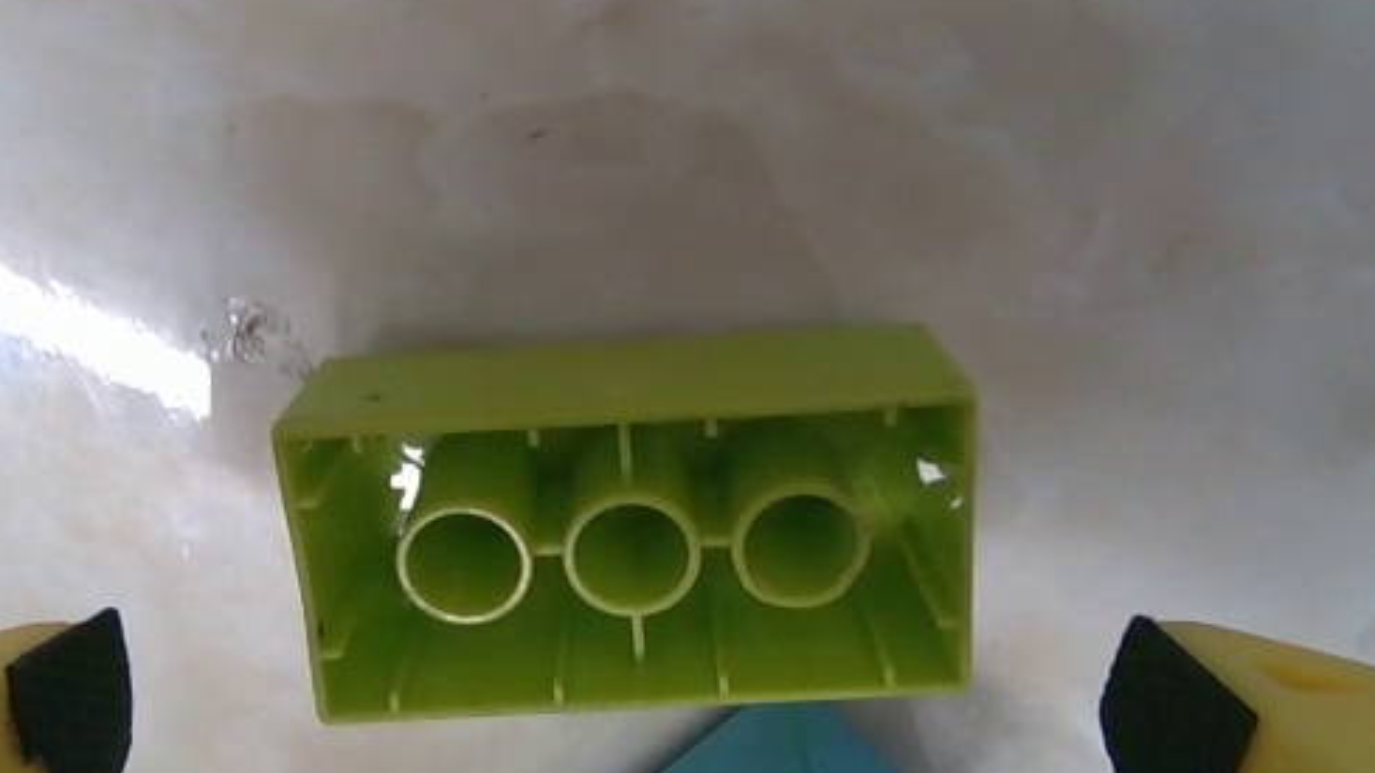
[request] I'm curious how long the lime green brick is.
[reply] Estimated 63 mm.
[request] How wide is the lime green brick, for grasping purposes?
[reply] I'd say 36 mm.
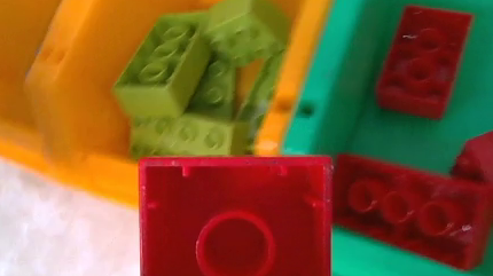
[request] How wide is the square lime brick located at [158, 83], for grasping purposes?
[reply] I'd say 38 mm.
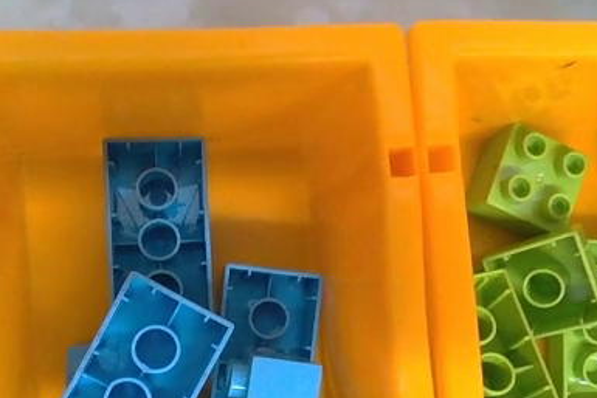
[request] How wide is the lime green rectangular plastic brick located at [524, 186], for grasping purposes?
[reply] I'd say 35 mm.
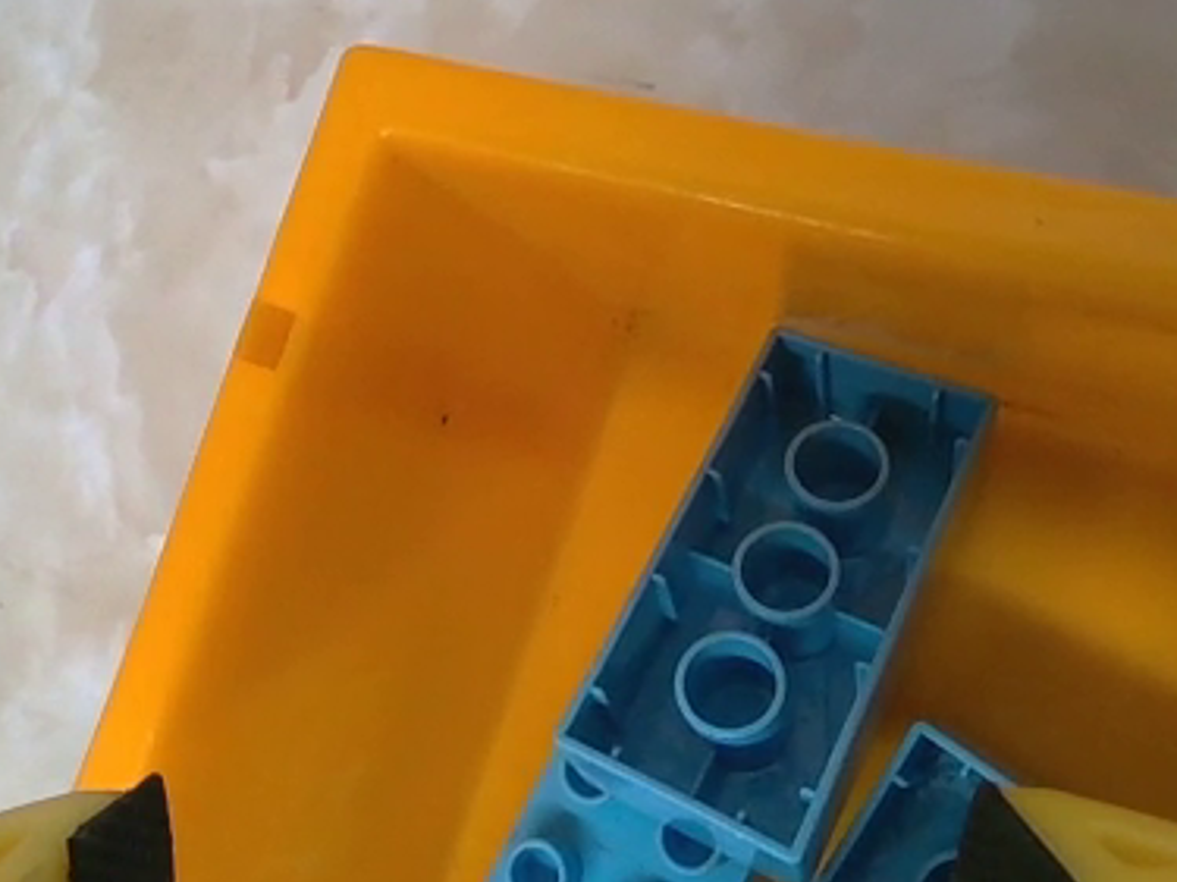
[request] How wide is the blue brick located at [729, 688], for grasping purposes?
[reply] I'd say 30 mm.
